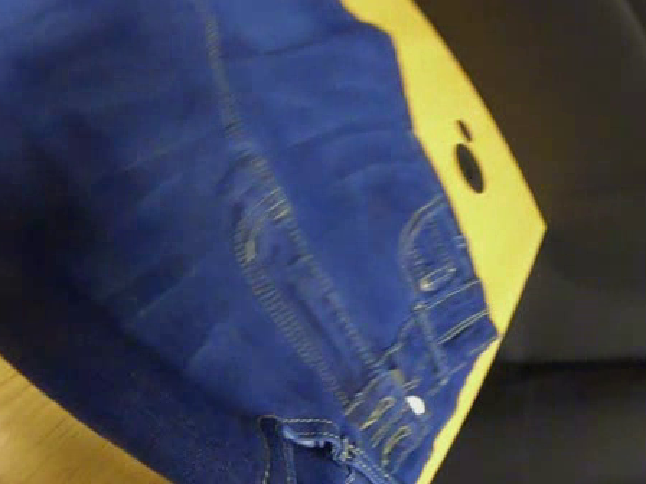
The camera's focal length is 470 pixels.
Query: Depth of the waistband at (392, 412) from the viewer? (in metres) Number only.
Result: 0.199
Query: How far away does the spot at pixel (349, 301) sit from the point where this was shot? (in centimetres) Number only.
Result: 20.1
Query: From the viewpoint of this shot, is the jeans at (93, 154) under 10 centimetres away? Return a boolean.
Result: false
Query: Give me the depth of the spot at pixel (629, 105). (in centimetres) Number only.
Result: 39.4
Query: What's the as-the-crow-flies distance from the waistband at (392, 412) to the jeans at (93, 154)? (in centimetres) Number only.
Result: 17.7
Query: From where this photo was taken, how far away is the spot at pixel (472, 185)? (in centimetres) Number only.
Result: 42.2
